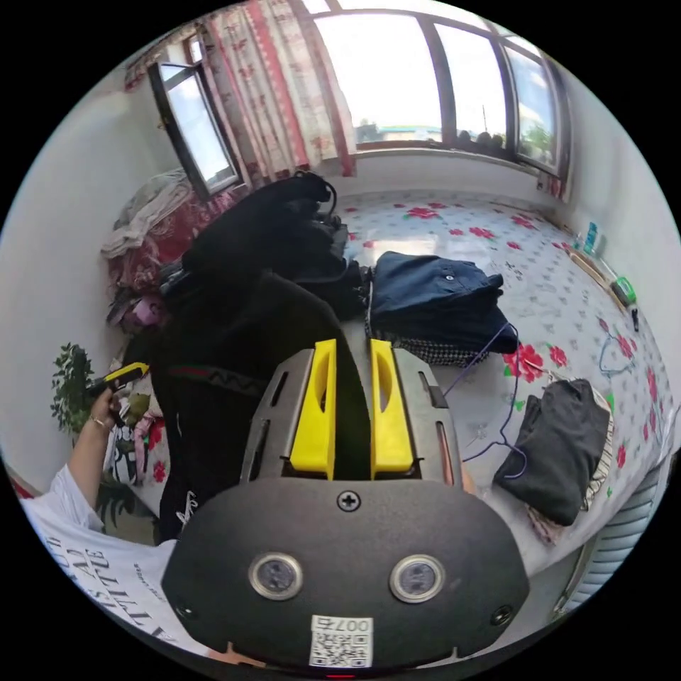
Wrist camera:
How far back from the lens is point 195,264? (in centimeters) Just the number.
35.1
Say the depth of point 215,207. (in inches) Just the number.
43.3
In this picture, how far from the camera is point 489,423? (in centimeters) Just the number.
37.3
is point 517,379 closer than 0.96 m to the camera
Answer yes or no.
Yes
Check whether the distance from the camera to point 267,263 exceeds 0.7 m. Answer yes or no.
No
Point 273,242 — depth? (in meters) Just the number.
0.368
